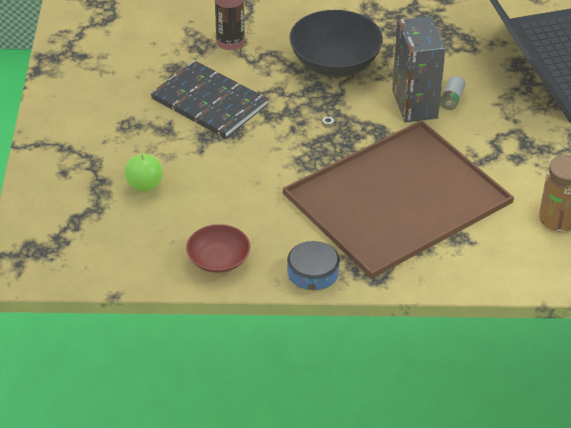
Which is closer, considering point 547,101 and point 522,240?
point 522,240

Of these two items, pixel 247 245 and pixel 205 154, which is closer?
pixel 247 245

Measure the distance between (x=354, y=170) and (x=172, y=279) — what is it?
40.1cm

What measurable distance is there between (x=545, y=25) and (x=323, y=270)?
817 millimetres

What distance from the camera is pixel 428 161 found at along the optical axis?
256.0 cm

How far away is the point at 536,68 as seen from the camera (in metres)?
2.516

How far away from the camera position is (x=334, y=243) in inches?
95.18

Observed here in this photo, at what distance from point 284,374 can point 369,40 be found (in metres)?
0.901

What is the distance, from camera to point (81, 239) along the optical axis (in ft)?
7.943

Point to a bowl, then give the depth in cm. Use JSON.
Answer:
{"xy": [218, 248], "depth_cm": 240.3}

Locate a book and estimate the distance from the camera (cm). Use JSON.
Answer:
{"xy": [210, 99], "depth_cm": 266.2}

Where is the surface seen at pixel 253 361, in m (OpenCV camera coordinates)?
(-0.073, 0.340, 3.334)

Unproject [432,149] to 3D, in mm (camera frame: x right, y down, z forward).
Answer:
(262, -115, 2584)

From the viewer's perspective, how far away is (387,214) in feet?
8.085

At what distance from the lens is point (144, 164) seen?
2467mm

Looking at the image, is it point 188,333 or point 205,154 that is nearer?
point 205,154

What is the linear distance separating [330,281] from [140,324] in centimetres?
116.3

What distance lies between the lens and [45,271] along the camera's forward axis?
7.768 ft

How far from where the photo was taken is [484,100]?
268.7cm
